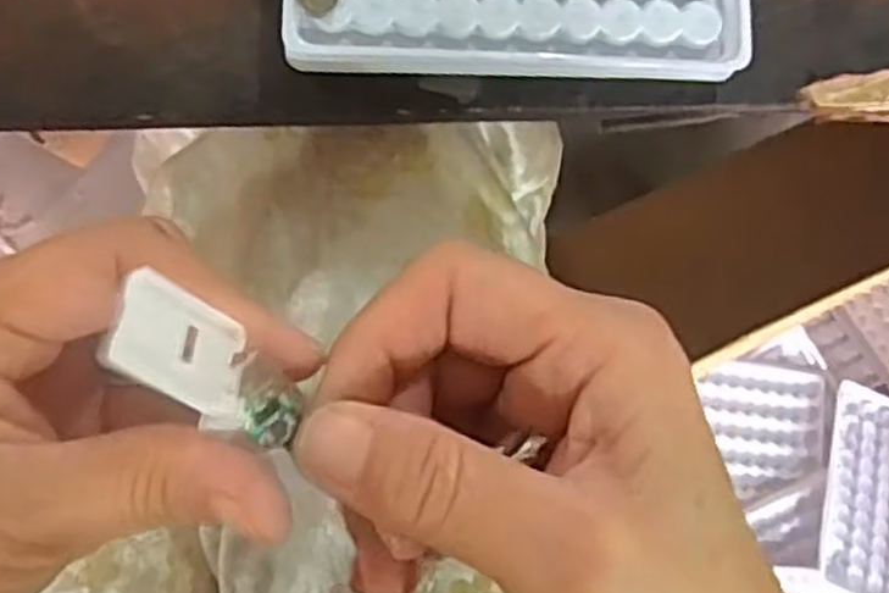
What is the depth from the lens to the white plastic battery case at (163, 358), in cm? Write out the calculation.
Edges: (100, 342), (241, 421)
Physical size across the view ≈ 3.0 cm
Size in the image = √((241 − 100)² + (421 − 342)²) = 162 px
Focal length ≈ 930 px
Distance = focal length × physical size / size in the image = 930 × 3.0 / 162 = 17.2 cm
